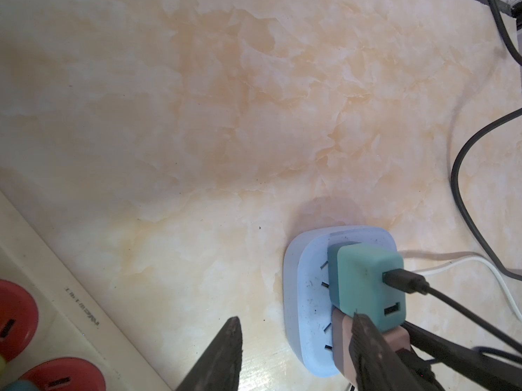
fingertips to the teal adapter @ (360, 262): 0.066 metres.
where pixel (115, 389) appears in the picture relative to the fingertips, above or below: Below.
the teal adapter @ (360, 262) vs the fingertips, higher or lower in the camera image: Higher.
